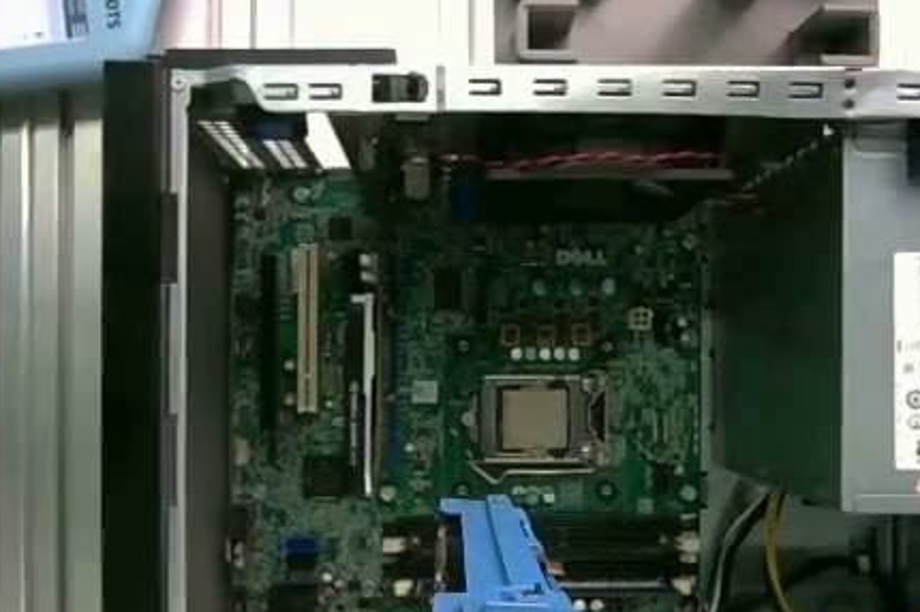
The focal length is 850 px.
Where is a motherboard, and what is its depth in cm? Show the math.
Location: (439, 345)
Endpoints: (234, 405), (702, 405)
Span in pixels = 702 - 234 = 468 px
Real span ≈ 24.3 cm
Depth = focal length * real span / span in pixels = 850 * 24.3 / 468 = 44.1 cm
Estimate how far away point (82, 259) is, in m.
0.453
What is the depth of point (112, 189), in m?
0.283
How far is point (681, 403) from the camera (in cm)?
44.2
